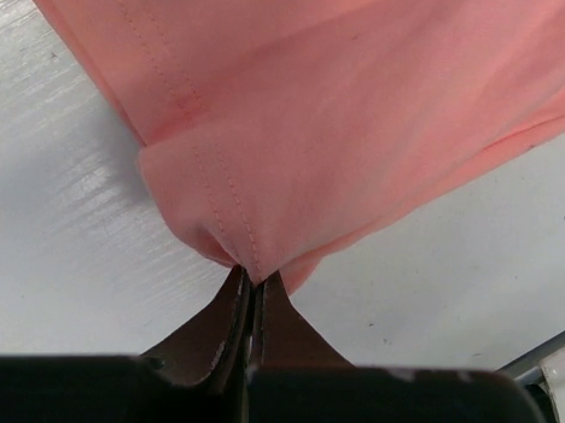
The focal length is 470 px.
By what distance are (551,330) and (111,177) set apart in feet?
0.86

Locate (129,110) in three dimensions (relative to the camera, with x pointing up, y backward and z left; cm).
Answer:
(3.4, -16.0, 5.2)

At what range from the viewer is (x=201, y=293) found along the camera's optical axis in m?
0.20

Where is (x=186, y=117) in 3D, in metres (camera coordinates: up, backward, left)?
(0.032, -0.163, 0.033)

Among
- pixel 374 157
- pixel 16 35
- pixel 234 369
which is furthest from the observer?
pixel 374 157

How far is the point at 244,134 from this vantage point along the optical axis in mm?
161

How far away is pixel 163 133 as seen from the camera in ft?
0.54

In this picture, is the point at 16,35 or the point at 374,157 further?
the point at 374,157

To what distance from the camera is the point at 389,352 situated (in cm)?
25.3

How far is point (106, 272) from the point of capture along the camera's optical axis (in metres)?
0.19

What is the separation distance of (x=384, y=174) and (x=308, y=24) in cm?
6.0

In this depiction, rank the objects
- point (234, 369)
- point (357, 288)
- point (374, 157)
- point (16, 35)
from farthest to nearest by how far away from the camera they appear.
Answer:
point (357, 288) > point (374, 157) > point (16, 35) > point (234, 369)

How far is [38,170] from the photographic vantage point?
16.3 cm

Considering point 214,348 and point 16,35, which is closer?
point 214,348

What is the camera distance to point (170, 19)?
5.94 inches

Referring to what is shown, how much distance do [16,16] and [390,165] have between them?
0.434 ft

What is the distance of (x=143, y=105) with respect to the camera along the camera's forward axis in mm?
160

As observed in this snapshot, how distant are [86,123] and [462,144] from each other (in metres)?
0.14

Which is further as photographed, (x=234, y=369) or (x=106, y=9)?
(x=106, y=9)

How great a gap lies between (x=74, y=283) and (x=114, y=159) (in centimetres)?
5.5

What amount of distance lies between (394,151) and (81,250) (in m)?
0.12

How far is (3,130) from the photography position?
15.5 cm

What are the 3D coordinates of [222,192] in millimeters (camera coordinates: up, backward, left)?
(6, -156, 20)
